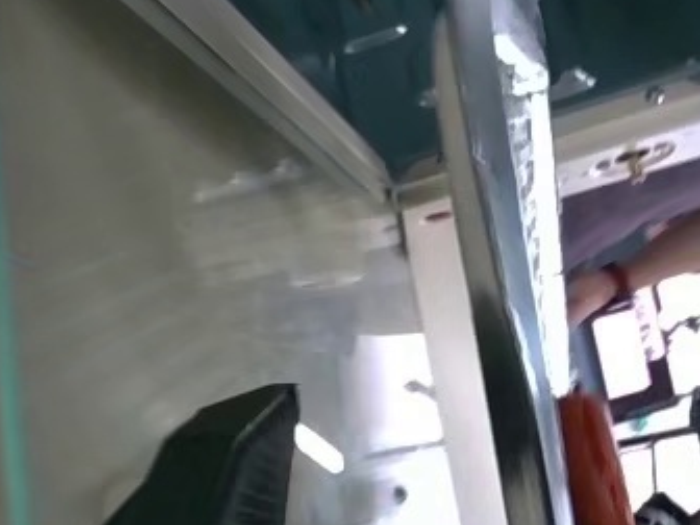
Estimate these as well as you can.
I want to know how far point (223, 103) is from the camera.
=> 11.1 inches
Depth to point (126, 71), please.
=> 9.3 inches
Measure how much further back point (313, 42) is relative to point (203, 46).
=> 1.8 inches
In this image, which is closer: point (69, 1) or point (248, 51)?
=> point (69, 1)
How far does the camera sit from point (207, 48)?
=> 10.8 inches
